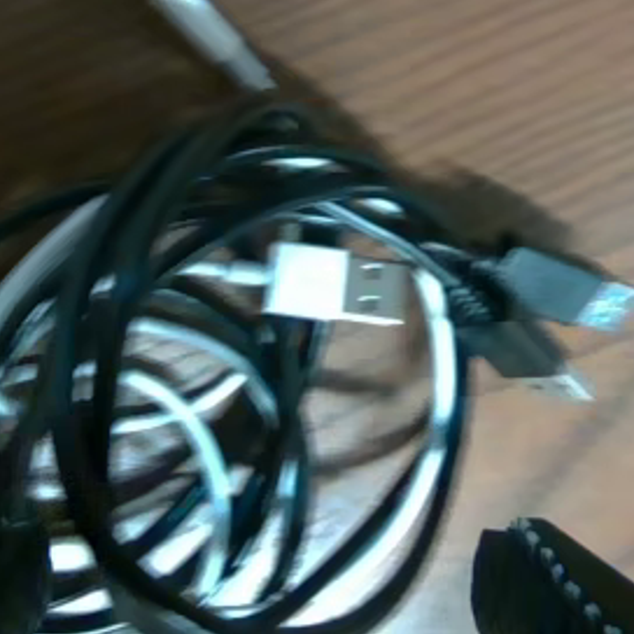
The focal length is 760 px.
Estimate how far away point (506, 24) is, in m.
0.168
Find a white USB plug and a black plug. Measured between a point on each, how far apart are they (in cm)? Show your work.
White USB plug: at (318, 292), depth ≈ 14.2 cm
Black plug: at (567, 304), depth ≈ 16.1 cm
Difference across the image ≈ 5.4 cm
Depth difference = 16.1 - 14.2 = 1.9 cm
Total distance = √(difference across the image² + depth difference²) = √(5.4² + 1.9²) = 5.7 cm
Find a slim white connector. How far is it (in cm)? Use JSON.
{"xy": [192, 17], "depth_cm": 13.9}
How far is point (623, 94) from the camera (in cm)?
18.3
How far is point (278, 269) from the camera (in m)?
0.139
